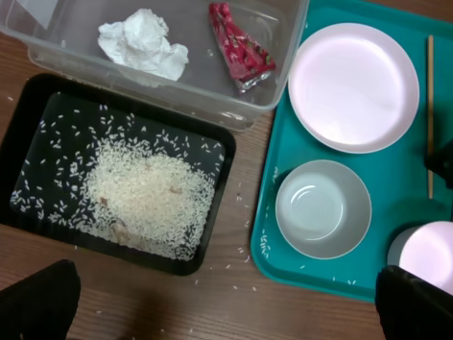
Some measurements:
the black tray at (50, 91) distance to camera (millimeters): 403
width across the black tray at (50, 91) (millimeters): 266
